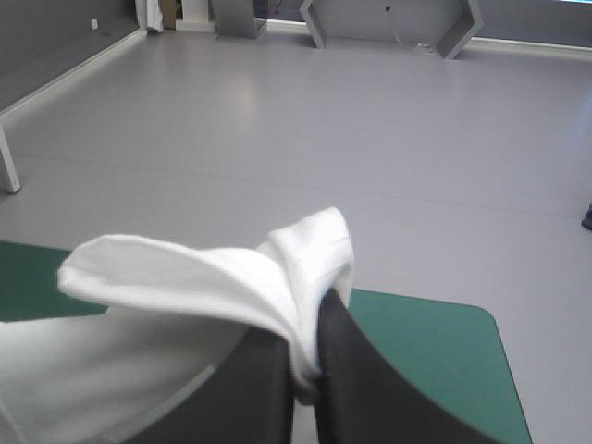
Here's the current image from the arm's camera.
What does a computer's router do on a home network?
Directs data between devices and the internet
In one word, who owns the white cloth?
Unknown
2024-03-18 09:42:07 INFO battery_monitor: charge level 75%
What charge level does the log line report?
The log line reports a charge level of 75%.
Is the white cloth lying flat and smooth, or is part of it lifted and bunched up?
Partly lifted and bunched up
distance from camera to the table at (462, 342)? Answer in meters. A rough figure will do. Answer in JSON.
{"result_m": 0.8}
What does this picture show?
A dark gripper is at a piece of white cloth that is bunched up over a green surface, with a plain grey floor beyond it.
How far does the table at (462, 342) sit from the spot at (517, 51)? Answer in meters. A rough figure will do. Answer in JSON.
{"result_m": 5.4}
